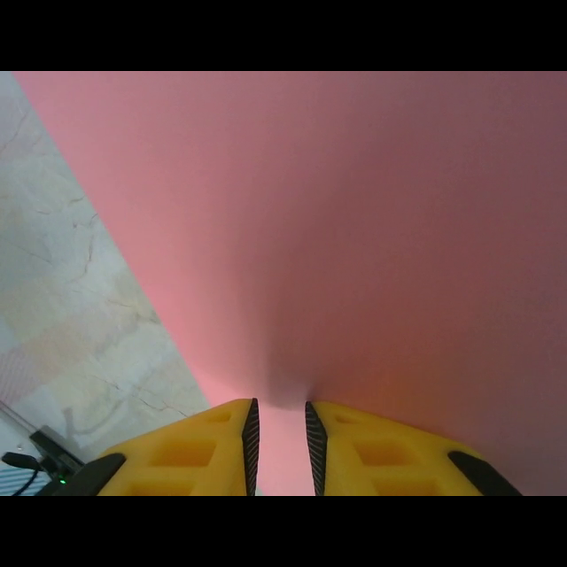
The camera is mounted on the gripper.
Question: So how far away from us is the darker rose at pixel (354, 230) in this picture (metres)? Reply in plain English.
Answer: Roughly 0.060 m.

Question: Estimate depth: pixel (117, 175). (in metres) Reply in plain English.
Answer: Roughly 0.088 m.

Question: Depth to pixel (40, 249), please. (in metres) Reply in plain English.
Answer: I'd say 0.142 m.

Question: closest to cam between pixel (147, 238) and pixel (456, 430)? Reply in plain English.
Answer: The closer one is pixel (456, 430).

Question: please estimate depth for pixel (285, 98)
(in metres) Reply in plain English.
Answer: About 0.055 m from the camera.

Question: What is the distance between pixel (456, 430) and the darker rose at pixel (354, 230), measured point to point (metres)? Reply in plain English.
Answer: Roughly 0.045 m.

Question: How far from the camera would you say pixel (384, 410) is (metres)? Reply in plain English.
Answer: Around 0.076 m.

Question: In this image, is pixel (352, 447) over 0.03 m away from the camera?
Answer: Yes.

